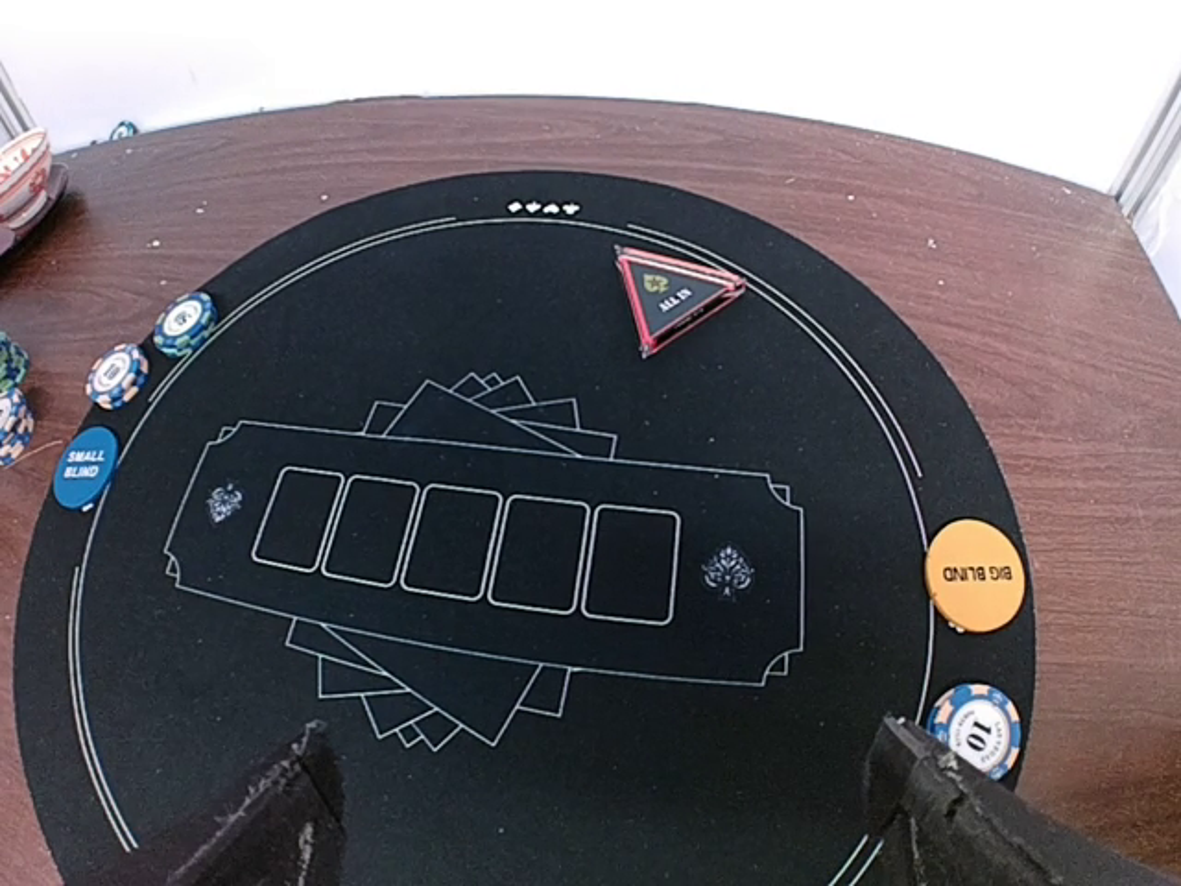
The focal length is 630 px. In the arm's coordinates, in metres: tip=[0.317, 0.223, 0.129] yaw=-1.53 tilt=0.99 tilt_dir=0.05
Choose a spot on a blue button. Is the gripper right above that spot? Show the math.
Blue button: at (87, 462)
Where the gripper would land: (619, 786)
Offset right in the picture: about -0.277 m
Offset up in the picture: about 0.126 m
Picture right, in the arm's axes = (cos(yaw), sin(yaw)) = (cos(-1.53), sin(-1.53)) = (0.041, -0.999)
Picture up, in the arm's axes = (-sin(yaw), cos(yaw)) = (0.999, 0.041)
Move = offset right * picture right + offset up * picture up = -0.277 * (0.041, -0.999) + 0.126 * (0.999, 0.041) = (0.115, 0.282) m
Goal = tip + move = (0.317, 0.223) + (0.115, 0.282) = (0.432, 0.505) m
Distance to move = sqrt(0.115^2 + 0.282^2) = 0.305 m
Lined up (within 0.02 m)? 0.305 >= 0.02, so no
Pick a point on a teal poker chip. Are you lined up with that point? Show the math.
Teal poker chip: at (973, 718)
Where the gripper would land: (619, 786)
Offset right in the picture: about 0.132 m
Offset up in the picture: about 0.009 m
Picture right, in the arm's axes = (cos(yaw), sin(yaw)) = (cos(-1.53), sin(-1.53)) = (0.041, -0.999)
Picture up, in the arm's axes = (-sin(yaw), cos(yaw)) = (0.999, 0.041)
Move = offset right * picture right + offset up * picture up = 0.132 * (0.041, -0.999) + 0.009 * (0.999, 0.041) = (0.014, -0.131) m
Goal = tip + move = (0.317, 0.223) + (0.014, -0.131) = (0.331, 0.092) m
Distance to move = sqrt(0.014^2 + (-0.131)^2) = 0.132 m
Lined up (within 0.02 m)? 0.132 >= 0.02, so no
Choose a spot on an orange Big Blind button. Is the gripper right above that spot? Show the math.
Orange Big Blind button: at (973, 571)
Where the gripper would land: (619, 786)
Offset right in the picture: about 0.147 m
Offset up in the picture: about 0.069 m
Picture right, in the arm's axes = (cos(yaw), sin(yaw)) = (cos(-1.53), sin(-1.53)) = (0.041, -0.999)
Picture up, in the arm's axes = (-sin(yaw), cos(yaw)) = (0.999, 0.041)
Move = offset right * picture right + offset up * picture up = 0.147 * (0.041, -0.999) + 0.069 * (0.999, 0.041) = (0.075, -0.144) m
Goal = tip + move = (0.317, 0.223) + (0.075, -0.144) = (0.392, 0.079) m
Distance to move = sqrt(0.075^2 + (-0.144)^2) = 0.162 m
Lined up (within 0.02 m)? 0.162 >= 0.02, so no
